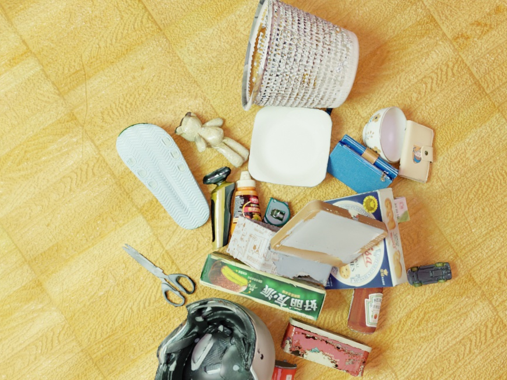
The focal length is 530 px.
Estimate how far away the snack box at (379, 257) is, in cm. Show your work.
Edges: (366, 192), (366, 288)
Real size ≈ 18.7 cm
Size in the image = 288 − 192 = 96 px
Depth = focal length × real size / size in the image = 530 × 18.7 / 96 = 103.2 cm
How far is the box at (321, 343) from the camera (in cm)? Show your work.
Edges: (284, 333), (365, 361)
Real size ≈ 17.0 cm
Size in the image = √((365 − 284)² + (361 − 333)²) = 86 px
Depth = focal length × real size / size in the image = 530 × 17.0 / 86 = 104.8 cm
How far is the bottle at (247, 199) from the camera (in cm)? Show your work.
Edges: (240, 172), (232, 235)
Real size ≈ 12.8 cm
Size in the image = √((240 − 232)² + (235 − 172)²) = 64 px
Depth = focal length × real size / size in the image = 530 × 12.8 / 64 = 106.0 cm
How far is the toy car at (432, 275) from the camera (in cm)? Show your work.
Edges: (407, 277), (451, 270)
Real size ≈ 9.2 cm
Size in the image = √((451 − 407)² + (277 − 270)²) = 45 px
Depth = focal length × real size / size in the image = 530 × 9.2 / 45 = 108.4 cm
